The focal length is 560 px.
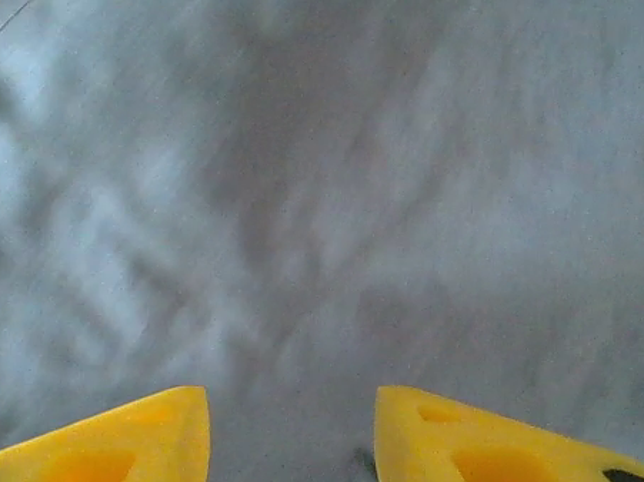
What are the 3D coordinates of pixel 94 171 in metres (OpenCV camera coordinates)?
(-0.061, -0.018, 0.145)

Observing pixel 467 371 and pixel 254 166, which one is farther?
pixel 467 371

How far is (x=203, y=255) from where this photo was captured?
171 millimetres

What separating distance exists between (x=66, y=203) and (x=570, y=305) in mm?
214

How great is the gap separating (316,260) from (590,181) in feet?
0.388

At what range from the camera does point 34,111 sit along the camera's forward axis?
0.434 ft

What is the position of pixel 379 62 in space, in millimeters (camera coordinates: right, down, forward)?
(17, -53, 165)

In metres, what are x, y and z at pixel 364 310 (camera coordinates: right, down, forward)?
(0.015, 0.025, 0.208)

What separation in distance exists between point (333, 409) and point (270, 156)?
0.367ft

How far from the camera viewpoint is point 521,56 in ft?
0.608

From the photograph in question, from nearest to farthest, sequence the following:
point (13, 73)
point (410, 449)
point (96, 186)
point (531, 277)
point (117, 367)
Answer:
point (410, 449) → point (13, 73) → point (96, 186) → point (117, 367) → point (531, 277)

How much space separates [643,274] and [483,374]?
0.092 meters

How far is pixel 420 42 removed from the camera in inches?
6.59

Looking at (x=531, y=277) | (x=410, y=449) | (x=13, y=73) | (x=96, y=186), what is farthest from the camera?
(x=531, y=277)

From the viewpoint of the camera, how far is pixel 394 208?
19.2 cm

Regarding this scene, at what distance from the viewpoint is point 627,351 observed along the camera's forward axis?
0.295 meters

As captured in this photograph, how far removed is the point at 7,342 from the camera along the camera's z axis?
157 mm

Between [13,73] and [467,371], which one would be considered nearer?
[13,73]

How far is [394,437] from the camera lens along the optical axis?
82 millimetres

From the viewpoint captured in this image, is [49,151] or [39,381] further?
[39,381]

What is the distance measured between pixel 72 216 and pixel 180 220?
3.0 centimetres

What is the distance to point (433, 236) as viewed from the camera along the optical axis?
8.07 inches

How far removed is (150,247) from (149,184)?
0.020 m
